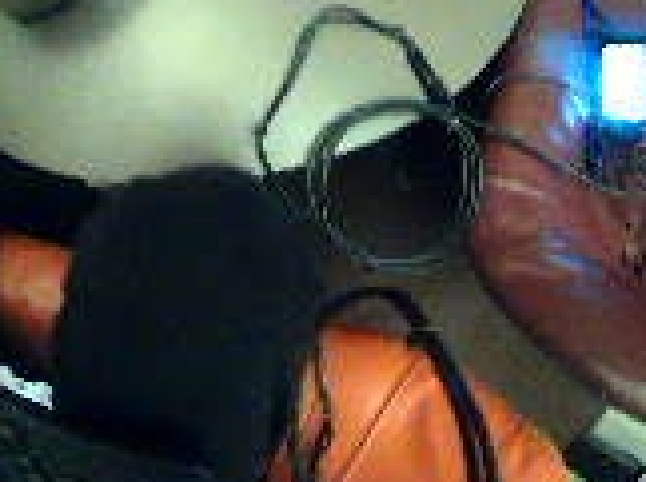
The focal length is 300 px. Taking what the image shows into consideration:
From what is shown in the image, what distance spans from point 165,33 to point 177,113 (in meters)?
0.07

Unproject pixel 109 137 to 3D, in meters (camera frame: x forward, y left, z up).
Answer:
(0.205, 0.175, 0.074)

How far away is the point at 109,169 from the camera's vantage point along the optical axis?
0.697 ft

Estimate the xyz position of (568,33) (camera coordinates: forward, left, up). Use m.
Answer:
(0.238, -0.307, 0.245)

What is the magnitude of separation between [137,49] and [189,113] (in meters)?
0.07

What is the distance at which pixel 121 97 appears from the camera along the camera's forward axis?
198 mm

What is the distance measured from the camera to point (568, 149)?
26.0 cm

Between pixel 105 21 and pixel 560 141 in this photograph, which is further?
pixel 560 141

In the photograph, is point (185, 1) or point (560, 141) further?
point (560, 141)

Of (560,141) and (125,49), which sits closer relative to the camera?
(125,49)

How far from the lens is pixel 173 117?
21.2 centimetres

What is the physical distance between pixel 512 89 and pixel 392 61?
5.78 inches

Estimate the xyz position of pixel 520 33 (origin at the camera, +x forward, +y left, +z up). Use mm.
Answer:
(250, -232, 236)

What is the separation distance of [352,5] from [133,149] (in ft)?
0.73

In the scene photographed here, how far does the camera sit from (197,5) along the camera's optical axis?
0.615ft

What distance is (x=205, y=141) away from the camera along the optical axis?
22.2 centimetres

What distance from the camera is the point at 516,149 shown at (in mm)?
255

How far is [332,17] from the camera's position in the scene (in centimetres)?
21.1

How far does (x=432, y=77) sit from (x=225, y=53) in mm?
186

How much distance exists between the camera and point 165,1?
0.593 feet

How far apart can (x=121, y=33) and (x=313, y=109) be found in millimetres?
177
